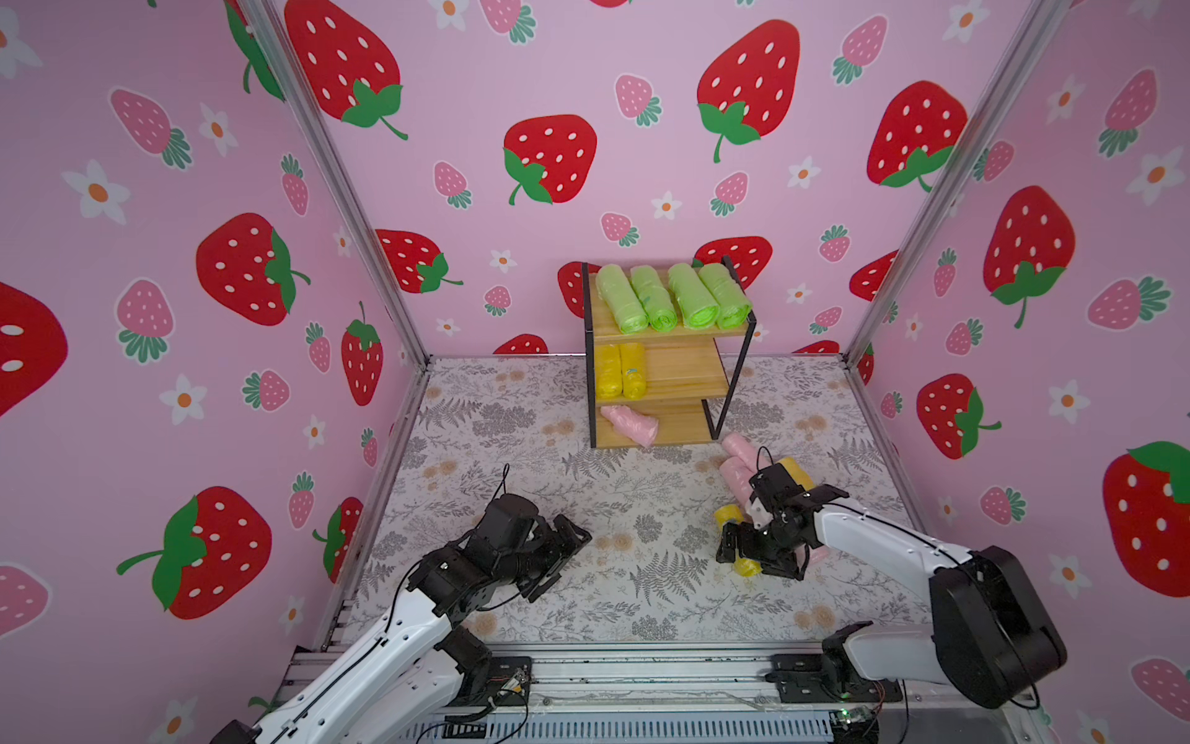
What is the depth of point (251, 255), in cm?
69.6
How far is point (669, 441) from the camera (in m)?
1.058
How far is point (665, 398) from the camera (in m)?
0.926
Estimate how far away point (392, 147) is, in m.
0.838
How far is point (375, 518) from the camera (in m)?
0.973
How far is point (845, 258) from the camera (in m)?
1.048
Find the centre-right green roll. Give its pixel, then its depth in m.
(731, 305), 0.772 m
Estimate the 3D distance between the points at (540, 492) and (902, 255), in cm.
96.7
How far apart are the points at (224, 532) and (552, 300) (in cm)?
76.6
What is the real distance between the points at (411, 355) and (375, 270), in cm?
26.9
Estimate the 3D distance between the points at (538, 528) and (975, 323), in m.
0.875
